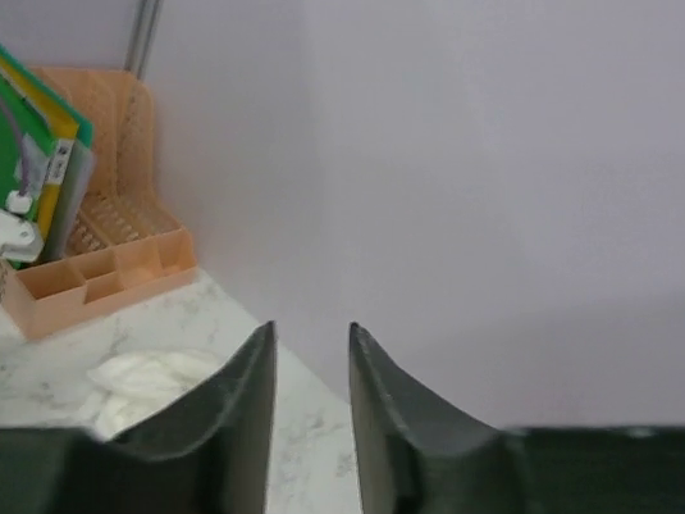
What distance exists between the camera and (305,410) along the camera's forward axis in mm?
866

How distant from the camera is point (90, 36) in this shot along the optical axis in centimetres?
85.1

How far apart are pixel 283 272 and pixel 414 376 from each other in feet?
0.967

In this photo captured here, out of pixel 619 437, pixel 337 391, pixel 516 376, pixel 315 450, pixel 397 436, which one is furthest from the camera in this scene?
pixel 337 391

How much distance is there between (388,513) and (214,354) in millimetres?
846

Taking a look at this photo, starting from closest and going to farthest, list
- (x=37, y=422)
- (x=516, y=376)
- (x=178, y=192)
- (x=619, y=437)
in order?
(x=619, y=437), (x=37, y=422), (x=516, y=376), (x=178, y=192)

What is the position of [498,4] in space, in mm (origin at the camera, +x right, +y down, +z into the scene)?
(191, -309, 626)

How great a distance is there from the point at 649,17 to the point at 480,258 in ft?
1.108

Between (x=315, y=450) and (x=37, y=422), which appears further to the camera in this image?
(x=315, y=450)

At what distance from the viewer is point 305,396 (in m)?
0.891

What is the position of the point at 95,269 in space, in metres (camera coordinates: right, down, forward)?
(-0.410, 0.021, 0.809)

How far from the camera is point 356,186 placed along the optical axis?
79.3 cm

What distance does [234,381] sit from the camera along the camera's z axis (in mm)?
98

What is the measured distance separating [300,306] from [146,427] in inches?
33.37

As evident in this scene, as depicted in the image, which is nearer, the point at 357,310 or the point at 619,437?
the point at 619,437

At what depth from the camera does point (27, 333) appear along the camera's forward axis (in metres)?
0.714

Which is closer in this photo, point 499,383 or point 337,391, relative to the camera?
point 499,383

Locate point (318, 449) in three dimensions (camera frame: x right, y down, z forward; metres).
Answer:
(-0.040, 0.317, 0.818)

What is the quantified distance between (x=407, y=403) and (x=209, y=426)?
0.034 meters

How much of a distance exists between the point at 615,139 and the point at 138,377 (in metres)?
0.736

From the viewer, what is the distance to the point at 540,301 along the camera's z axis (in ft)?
2.296

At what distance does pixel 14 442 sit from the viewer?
0.033m

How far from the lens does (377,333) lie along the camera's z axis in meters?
0.851
